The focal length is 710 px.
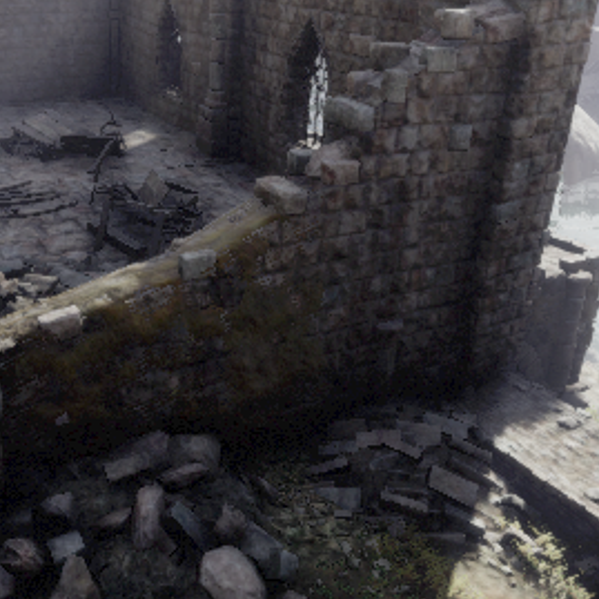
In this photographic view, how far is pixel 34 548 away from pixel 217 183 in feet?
37.5

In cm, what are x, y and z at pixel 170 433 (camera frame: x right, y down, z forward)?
(-202, 200, 1093)

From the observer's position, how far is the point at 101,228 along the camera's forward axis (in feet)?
45.5

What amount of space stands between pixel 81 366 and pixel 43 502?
5.92 feet

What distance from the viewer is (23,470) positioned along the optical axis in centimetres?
973

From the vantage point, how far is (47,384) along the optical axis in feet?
30.4

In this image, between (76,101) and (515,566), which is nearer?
(515,566)

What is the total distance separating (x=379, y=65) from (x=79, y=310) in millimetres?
5783

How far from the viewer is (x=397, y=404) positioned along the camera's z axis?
43.2ft

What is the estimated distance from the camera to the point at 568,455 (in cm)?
1259

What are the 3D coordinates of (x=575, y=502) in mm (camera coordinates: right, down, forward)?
(3918, 2884, 11435)

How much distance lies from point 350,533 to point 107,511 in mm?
3507

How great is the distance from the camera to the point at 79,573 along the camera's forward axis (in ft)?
27.8

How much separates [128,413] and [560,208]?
28342 millimetres

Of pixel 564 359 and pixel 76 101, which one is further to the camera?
pixel 76 101

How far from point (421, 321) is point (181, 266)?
4973mm

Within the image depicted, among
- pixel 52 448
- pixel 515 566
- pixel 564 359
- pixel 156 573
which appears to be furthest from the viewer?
pixel 564 359

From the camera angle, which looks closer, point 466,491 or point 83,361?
point 83,361

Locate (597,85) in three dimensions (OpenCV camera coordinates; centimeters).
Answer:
(1680, -1245, 4264)

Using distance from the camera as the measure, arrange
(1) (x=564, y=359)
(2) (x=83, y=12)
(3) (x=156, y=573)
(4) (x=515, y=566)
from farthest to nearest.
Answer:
(2) (x=83, y=12), (1) (x=564, y=359), (4) (x=515, y=566), (3) (x=156, y=573)

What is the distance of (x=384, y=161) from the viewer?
11.0 metres

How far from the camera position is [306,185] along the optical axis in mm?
10771

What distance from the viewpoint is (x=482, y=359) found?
13.9 m
